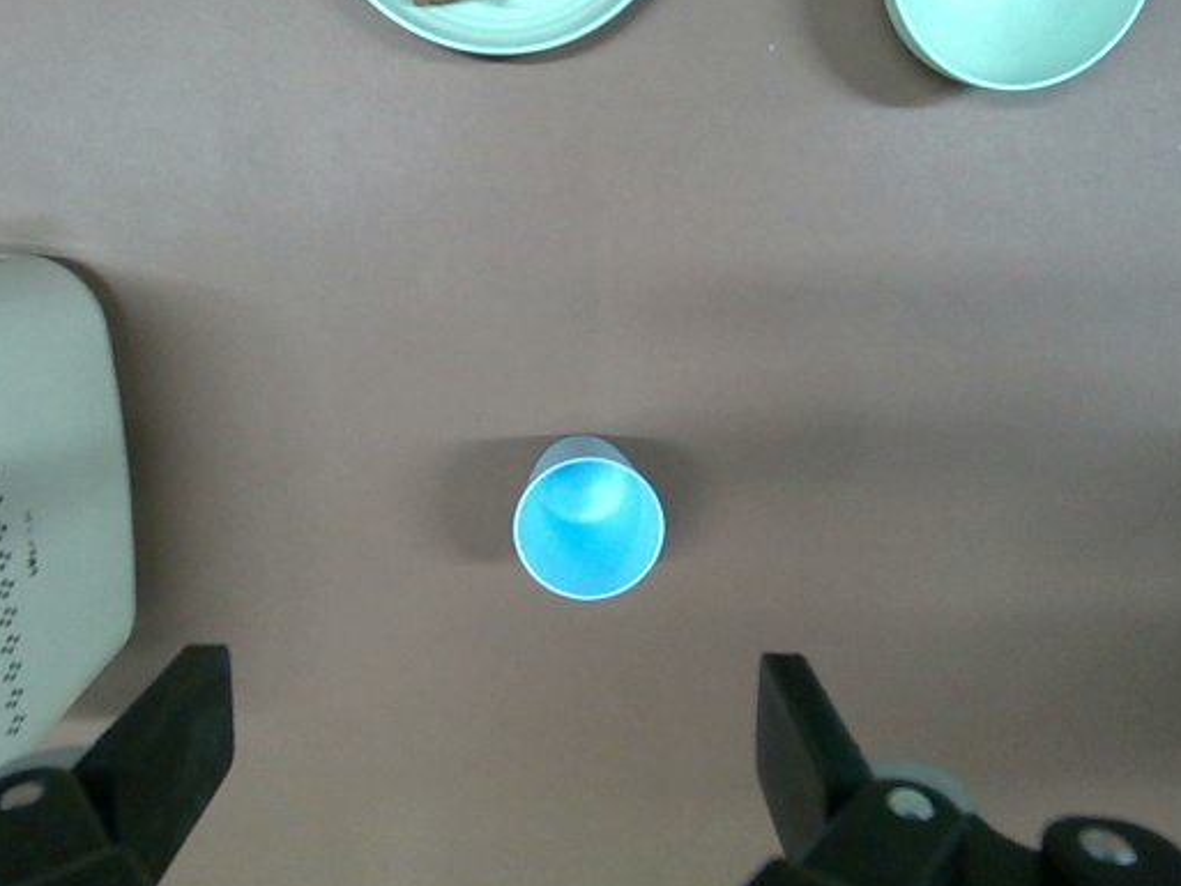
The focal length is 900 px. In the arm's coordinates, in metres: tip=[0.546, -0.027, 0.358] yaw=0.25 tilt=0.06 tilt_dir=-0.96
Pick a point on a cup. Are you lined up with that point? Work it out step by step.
Cup: pixel (588, 516)
Spot straight below the gripper: (521, 379)
Gap right in the image ≈ 0.037 m
Gap up in the image ≈ -0.081 m
Image right, in the arm's axes = (cos(yaw), sin(yaw)) = (cos(0.25), sin(0.25)) = (0.969, 0.247)
Image up, in the arm's axes = (-sin(yaw), cos(yaw)) = (-0.247, 0.969)
Move = gap right × image right + gap up × image up = 0.037 × (0.969, 0.247) + (-0.081) × (-0.247, 0.969) = (0.056, -0.069) m
Target = tip + move = (0.546, -0.027) + (0.056, -0.069) = (0.602, -0.096) m
Length of the move = √(0.056² + (-0.069)²) = 0.089 m
Lined up (within 0.02 m)? 0.089 ≥ 0.02, so no
